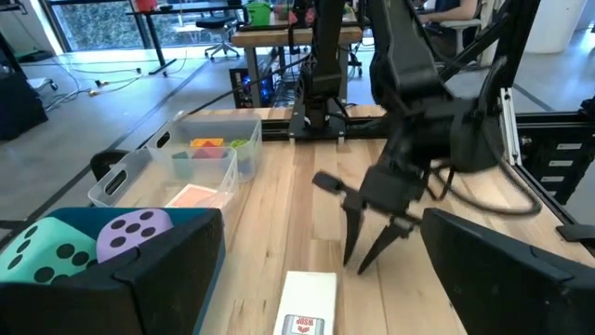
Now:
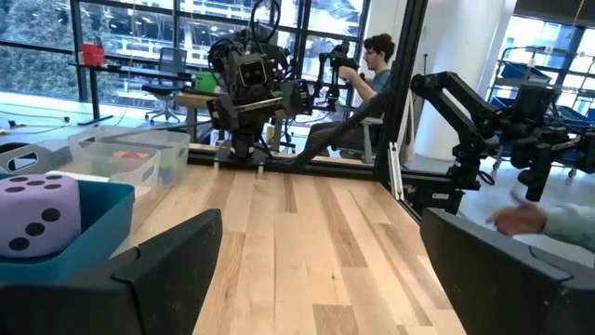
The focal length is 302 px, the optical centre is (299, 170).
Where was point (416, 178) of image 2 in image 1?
[536, 127]
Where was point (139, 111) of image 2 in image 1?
[199, 48]
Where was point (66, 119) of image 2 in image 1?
[138, 70]
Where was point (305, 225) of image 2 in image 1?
hidden
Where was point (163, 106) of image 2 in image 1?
[219, 40]
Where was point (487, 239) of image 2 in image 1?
on the gripper
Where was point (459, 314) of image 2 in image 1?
on the gripper
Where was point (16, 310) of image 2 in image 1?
on the gripper
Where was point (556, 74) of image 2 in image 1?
out of view
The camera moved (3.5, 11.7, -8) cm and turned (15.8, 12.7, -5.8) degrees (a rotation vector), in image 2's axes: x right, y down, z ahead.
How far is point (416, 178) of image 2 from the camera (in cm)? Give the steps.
Same point in image 1: (536, 127)
Lens distortion: small
Corrected for the turn = (536, 127) rotated by (-15.8, -12.7, 5.8) degrees = (443, 229)
Shift in y = 229 − 178 = 51 px
Pixels from centre = 229 − 170 = 59 px
Depth = (focal length × move down − pixels from centre × move ahead) / shift = (302 × 11.7 − 59 × (-8)) / 51 = (3533.4 − (-472)) / 51 = 4005.4 / 51 = 78.5 cm
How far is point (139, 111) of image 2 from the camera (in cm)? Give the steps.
Same point in image 1: (199, 48)
Lens distortion: small
Corrected for the turn = (199, 48) rotated by (-15.8, -12.7, 5.8) degrees = (138, 118)
Shift in y = 118 − 111 = 7 px, too small to triangulate
Depth ≈ 413.5 cm
